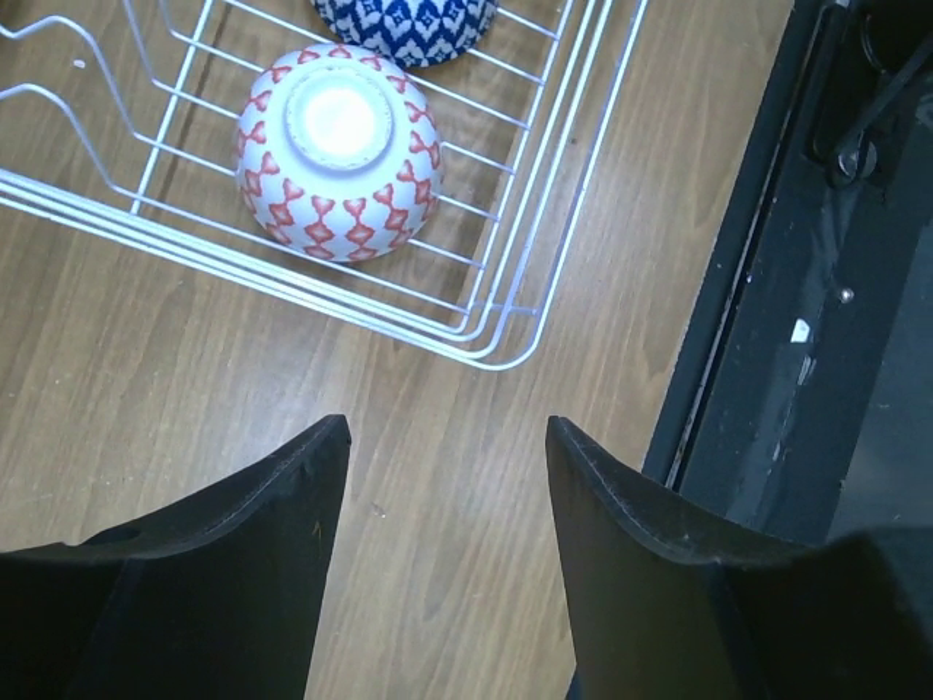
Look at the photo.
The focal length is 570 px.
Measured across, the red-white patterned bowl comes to 102 millimeters.
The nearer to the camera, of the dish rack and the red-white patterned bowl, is the red-white patterned bowl.
